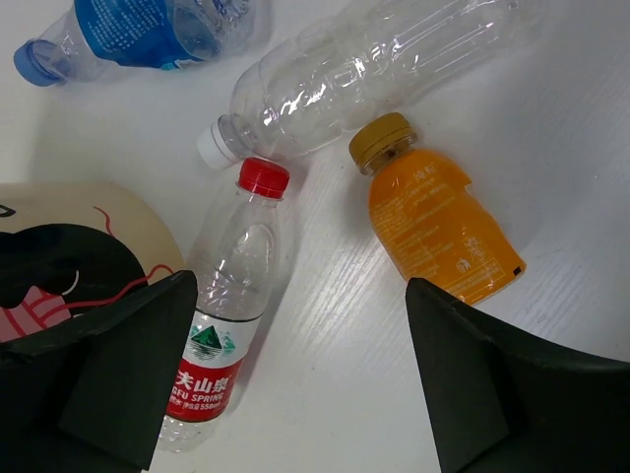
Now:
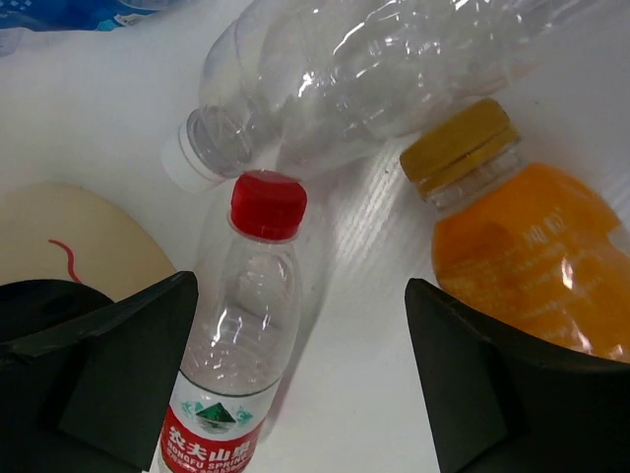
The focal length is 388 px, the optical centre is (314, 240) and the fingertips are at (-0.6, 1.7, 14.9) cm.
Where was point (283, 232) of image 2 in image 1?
[273, 193]
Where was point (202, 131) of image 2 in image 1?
[229, 125]
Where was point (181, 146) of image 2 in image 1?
[213, 134]
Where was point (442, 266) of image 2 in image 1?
[372, 206]
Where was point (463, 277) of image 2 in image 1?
[384, 211]
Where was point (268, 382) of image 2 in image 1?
[250, 314]
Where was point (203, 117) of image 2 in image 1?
[229, 118]
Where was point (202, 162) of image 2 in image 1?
[226, 145]
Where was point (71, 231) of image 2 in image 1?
[108, 205]
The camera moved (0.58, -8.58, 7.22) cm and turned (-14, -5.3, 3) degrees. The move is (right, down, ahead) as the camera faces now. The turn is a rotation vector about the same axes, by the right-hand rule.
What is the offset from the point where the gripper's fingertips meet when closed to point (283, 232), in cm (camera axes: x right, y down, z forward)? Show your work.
Match in image 1: (273, 193)
Lens distortion: small
With the camera's turn undone = (273, 193) rotated by (14, 5.3, -3) degrees = (303, 94)
Parallax in y = 94 - 232 = -138 px
Pixels from centre = 94 - 240 = -146 px
Depth = (focal length * move down - pixels from centre * move ahead) / parallax = (388 * (-8.58) - (-146) * 7.22) / (-138) = (-3329.04 - (-1054.12)) / (-138) = -2274.92 / (-138) = 16.5 cm
Right of the camera = (x - centre x) * depth / focal length = (283 - 314) * 16.5 / 388 = -1.3 cm
Down from the camera = (y - centre y) * depth / focal length = (232 - 240) * 16.5 / 388 = -0.3 cm
From the fingertips = (right, down, depth) - fingertips = (-1.3, -0.3, 16.5) - (-0.6, 1.7, 14.9) = (-0.7, -2.0, 1.6) cm
Between the fingers? no
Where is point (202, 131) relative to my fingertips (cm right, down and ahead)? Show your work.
Match in image 1: (229, 125)
Lens distortion: small
With the camera's turn undone = (229, 125) rotated by (14, 5.3, -3) degrees = (250, 19)
Parallax in y = 19 - 131 = -112 px
Pixels from centre = 19 - 240 = -221 px
Depth = (focal length * move down - pixels from centre * move ahead) / parallax = (388 * (-8.58) - (-221) * 7.22) / (-112) = (-3329.04 - (-1595.62)) / (-112) = -1733.42 / (-112) = 15.5 cm
Right of the camera = (x - centre x) * depth / focal length = (202 - 314) * 15.5 / 388 = -4.5 cm
Down from the camera = (y - centre y) * depth / focal length = (131 - 240) * 15.5 / 388 = -4.4 cm
From the fingertips = (right, down, depth) - fingertips = (-4.5, -4.4, 15.5) - (-0.6, 1.7, 14.9) = (-3.9, -6.1, 0.6) cm
Between the fingers? no
